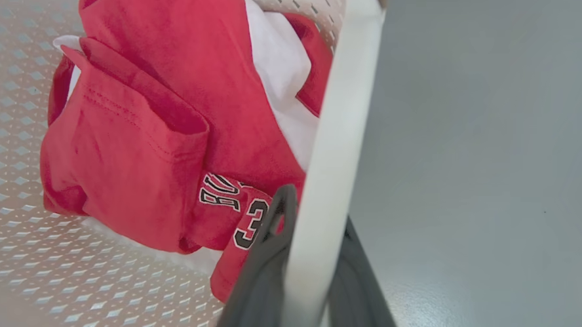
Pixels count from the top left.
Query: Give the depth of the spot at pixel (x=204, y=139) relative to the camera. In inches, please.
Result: approximately 7.1 inches
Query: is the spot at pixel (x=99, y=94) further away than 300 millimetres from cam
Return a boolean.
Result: false
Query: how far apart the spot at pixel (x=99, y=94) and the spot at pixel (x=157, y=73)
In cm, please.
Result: approximately 3.7 centimetres
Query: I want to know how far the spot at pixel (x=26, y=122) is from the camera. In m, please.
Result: approximately 0.240 metres
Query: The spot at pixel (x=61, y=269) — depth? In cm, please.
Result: approximately 22.5 centimetres
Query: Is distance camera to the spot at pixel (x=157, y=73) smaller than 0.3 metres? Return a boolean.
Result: true
